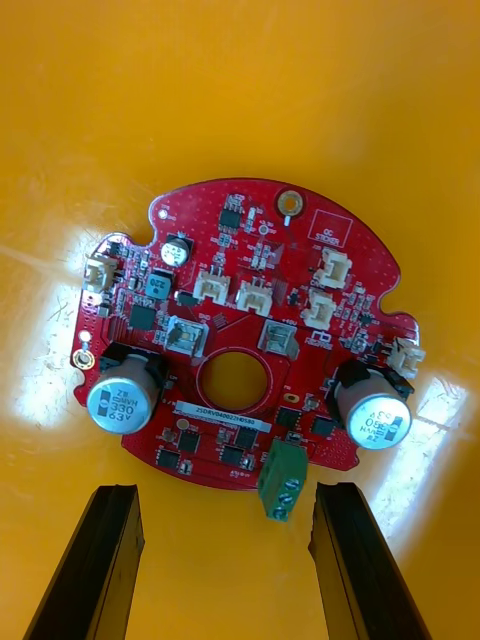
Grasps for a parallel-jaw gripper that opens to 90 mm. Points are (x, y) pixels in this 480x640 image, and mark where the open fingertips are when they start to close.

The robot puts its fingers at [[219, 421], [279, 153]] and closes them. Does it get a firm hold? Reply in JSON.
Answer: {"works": true}

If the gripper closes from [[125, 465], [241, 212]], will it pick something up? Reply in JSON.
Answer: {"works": false, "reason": "finger_hits_object"}

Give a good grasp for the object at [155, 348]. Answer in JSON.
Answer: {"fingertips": [[213, 456], [276, 151]]}

